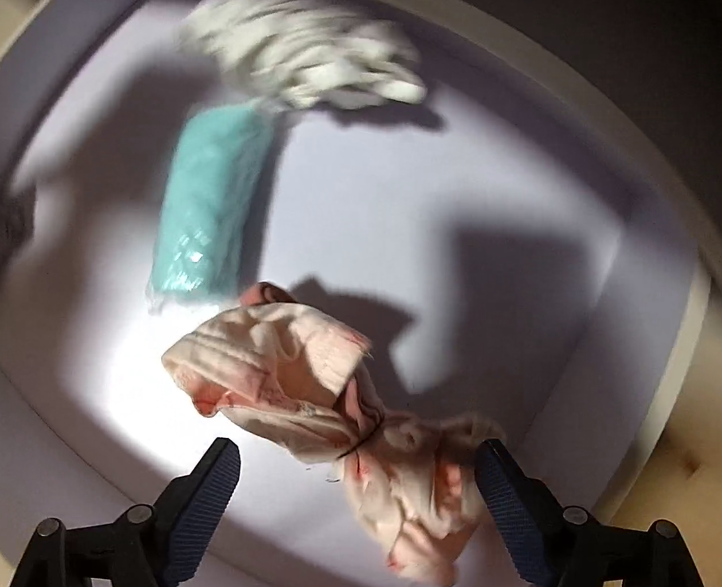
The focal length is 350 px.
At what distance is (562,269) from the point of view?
16.8 centimetres

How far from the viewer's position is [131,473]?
158 millimetres

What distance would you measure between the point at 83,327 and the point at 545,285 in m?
0.258

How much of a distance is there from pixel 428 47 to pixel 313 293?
15.8 centimetres

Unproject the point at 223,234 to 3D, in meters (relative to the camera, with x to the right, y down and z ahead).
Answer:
(-0.059, -0.027, 0.143)

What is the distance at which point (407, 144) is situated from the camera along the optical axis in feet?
0.539

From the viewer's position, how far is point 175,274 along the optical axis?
5.44 inches

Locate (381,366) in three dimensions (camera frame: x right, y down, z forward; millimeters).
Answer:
(9, 33, 158)

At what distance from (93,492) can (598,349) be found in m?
0.311

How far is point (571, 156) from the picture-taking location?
169mm

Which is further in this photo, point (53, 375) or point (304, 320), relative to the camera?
point (53, 375)

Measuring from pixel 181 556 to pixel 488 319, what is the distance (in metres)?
0.156

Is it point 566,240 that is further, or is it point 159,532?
point 566,240

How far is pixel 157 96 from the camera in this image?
0.163m

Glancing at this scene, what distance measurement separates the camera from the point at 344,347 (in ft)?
0.361

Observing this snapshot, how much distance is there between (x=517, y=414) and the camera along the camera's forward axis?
16.4cm

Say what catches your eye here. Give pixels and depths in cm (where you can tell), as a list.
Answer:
- pink cloth (336,403): 11.0 cm
- drawer (639,403)

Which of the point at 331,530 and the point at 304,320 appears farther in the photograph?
the point at 331,530
